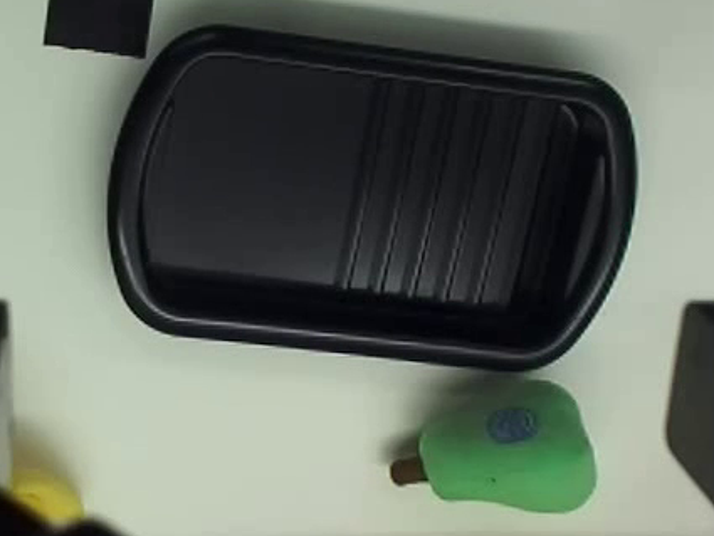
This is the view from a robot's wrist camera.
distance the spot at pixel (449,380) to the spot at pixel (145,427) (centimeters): 16.3
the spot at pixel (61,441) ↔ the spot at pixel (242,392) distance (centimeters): 9.9
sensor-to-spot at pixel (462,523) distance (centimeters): 71.3
